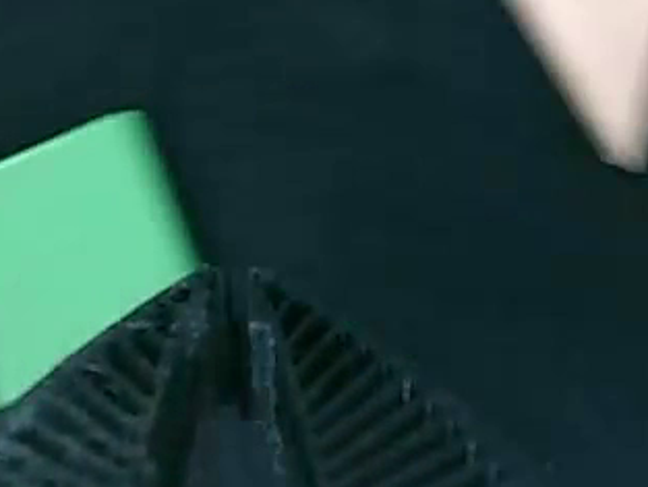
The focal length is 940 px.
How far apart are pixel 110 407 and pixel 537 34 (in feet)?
0.304

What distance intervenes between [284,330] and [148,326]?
17mm

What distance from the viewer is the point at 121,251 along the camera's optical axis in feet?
0.481

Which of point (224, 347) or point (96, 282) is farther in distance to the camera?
point (96, 282)

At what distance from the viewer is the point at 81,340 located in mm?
148

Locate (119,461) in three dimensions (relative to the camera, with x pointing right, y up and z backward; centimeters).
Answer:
(-2.0, -2.2, -9.5)

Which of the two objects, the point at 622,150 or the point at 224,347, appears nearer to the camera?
the point at 224,347

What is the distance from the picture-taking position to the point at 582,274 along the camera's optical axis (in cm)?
15.7

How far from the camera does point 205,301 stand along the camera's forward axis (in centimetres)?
12.4

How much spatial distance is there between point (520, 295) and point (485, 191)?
18mm

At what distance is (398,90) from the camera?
15.4 cm

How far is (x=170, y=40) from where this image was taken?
0.153 m

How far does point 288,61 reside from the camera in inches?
6.04

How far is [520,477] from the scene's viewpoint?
3.73 inches

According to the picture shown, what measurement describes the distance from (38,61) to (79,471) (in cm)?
8.2

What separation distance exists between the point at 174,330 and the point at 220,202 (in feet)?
0.139

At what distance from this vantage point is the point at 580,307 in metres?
0.157

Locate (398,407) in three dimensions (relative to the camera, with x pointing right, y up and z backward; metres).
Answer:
(0.008, -0.018, -0.106)

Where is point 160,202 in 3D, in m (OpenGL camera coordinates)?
(-0.026, 0.006, -0.147)

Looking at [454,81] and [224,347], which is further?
[454,81]

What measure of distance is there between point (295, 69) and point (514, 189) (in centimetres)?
4.1
